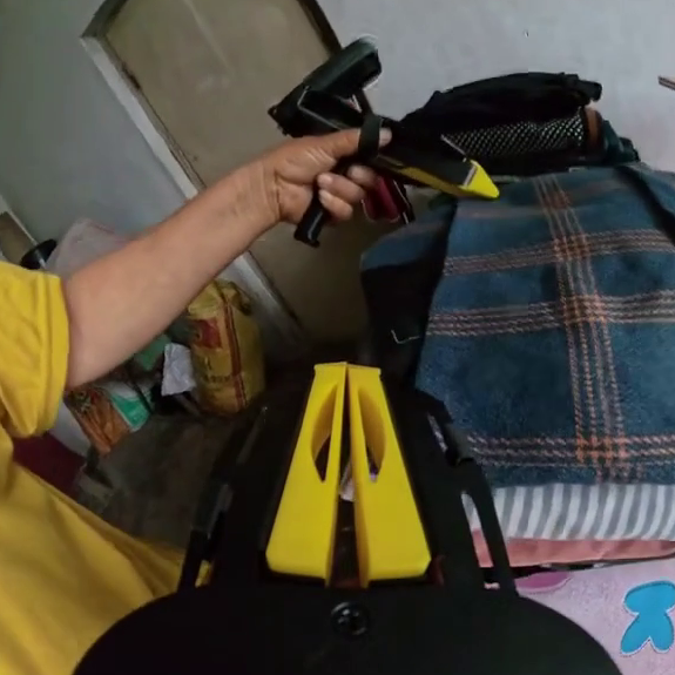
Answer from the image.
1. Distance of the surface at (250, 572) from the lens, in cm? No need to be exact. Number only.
5
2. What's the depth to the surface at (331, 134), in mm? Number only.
240
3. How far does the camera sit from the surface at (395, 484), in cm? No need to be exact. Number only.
7
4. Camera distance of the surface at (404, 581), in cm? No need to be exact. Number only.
5
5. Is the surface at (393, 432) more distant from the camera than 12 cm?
No
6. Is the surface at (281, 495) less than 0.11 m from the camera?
Yes
